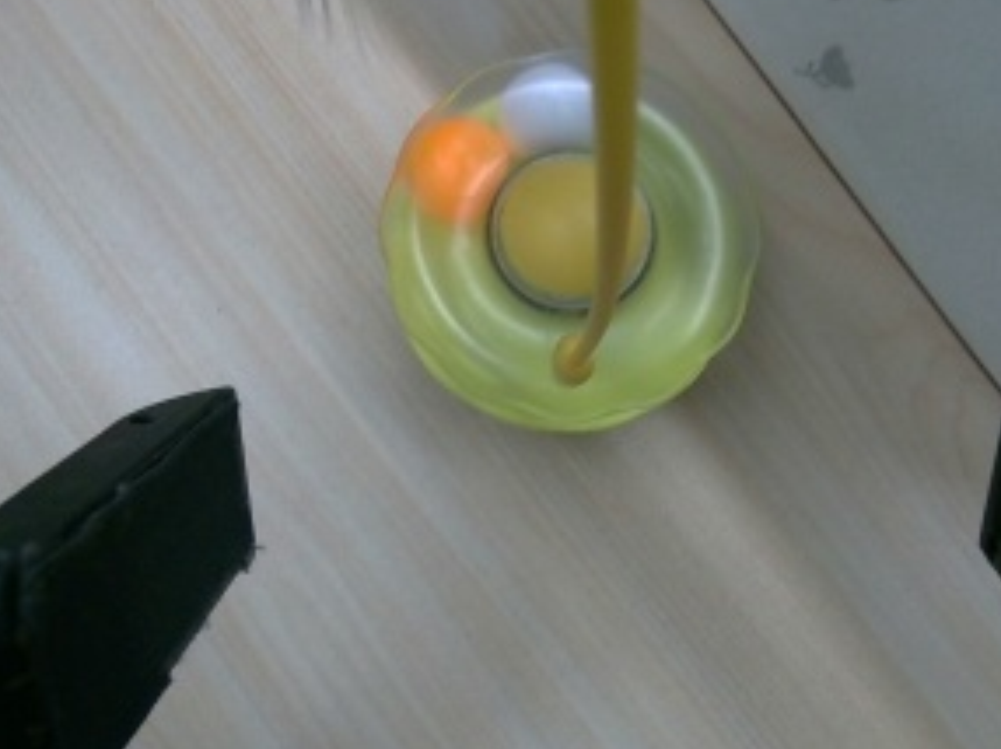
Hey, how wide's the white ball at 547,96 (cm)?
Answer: 2.1 cm
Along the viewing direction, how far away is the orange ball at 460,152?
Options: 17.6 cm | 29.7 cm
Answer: 17.6 cm
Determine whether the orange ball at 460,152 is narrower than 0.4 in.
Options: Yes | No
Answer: No
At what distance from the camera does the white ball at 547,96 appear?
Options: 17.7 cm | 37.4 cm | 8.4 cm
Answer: 17.7 cm
